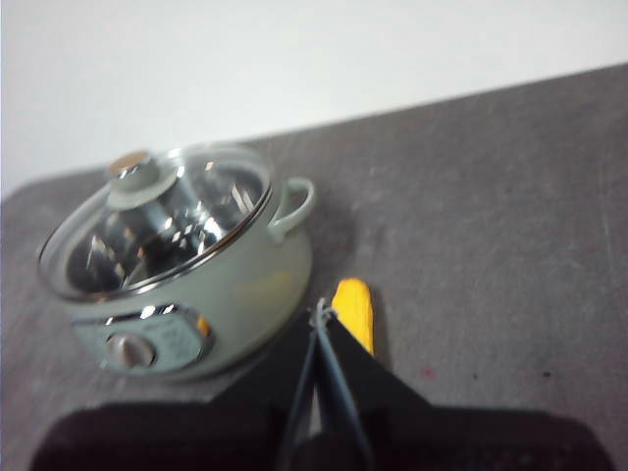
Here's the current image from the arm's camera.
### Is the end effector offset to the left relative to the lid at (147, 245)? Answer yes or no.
No

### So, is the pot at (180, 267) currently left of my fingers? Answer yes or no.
Yes

